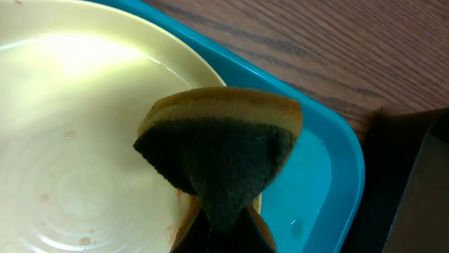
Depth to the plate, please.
117 millimeters.
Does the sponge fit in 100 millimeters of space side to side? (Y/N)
Y.
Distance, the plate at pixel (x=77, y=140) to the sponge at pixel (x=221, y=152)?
89 millimeters.
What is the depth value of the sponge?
69 millimeters.
